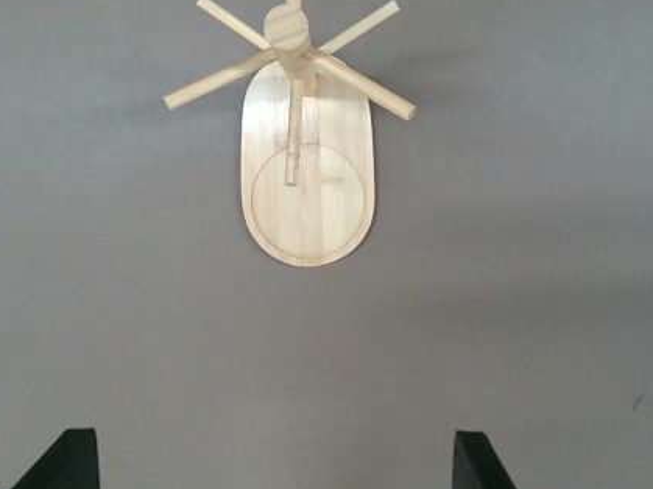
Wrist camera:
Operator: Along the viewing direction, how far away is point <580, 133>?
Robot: 63 centimetres
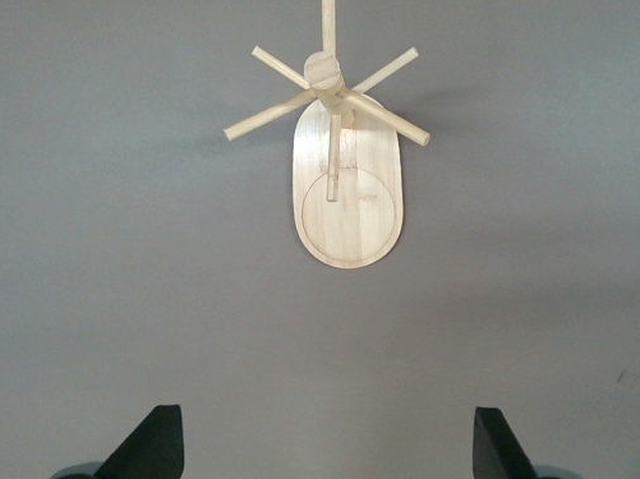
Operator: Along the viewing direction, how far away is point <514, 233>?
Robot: 62 centimetres
